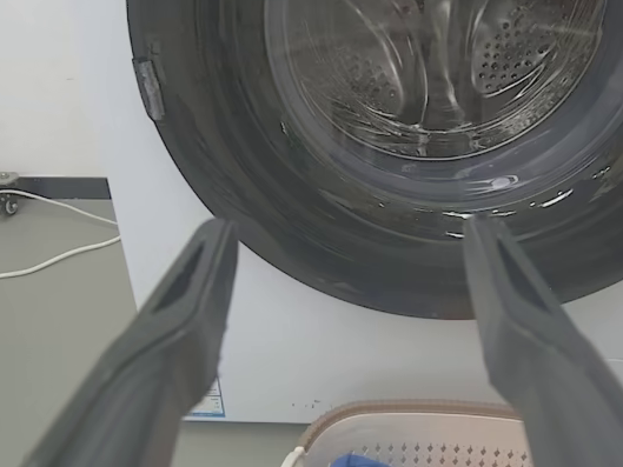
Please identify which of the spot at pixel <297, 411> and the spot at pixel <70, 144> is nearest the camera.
spot at pixel <297, 411>
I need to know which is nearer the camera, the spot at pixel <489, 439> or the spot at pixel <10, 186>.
spot at pixel <489, 439>
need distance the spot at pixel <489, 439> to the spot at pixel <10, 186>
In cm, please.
111.5
